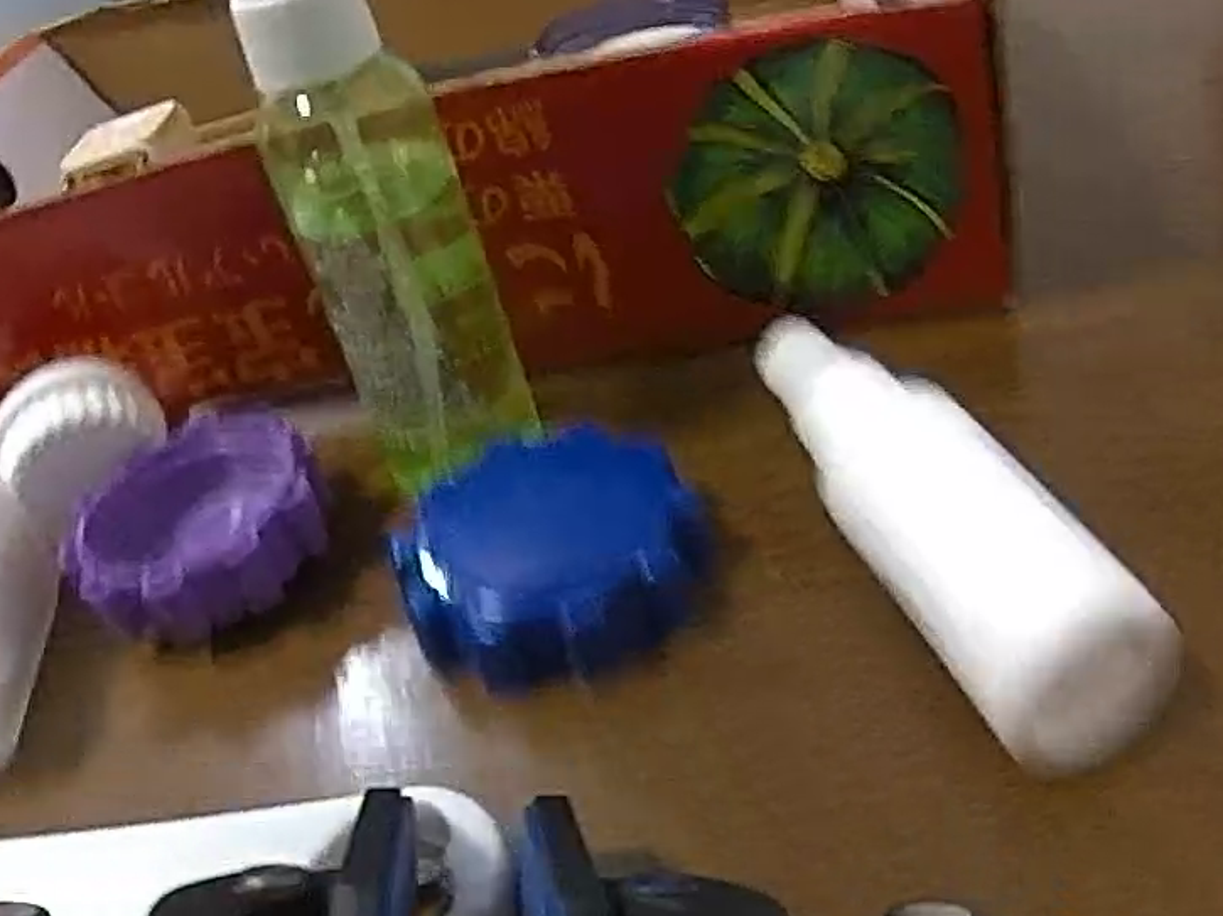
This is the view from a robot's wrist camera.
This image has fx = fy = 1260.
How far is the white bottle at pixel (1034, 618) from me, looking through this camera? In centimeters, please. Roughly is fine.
15cm.
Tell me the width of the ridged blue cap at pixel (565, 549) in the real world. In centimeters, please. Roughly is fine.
5cm.
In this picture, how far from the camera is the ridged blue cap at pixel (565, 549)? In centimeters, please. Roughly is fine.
20cm.
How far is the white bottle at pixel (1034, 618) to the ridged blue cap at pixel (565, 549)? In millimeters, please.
79mm.
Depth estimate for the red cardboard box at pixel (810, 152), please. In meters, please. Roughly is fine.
0.23m.
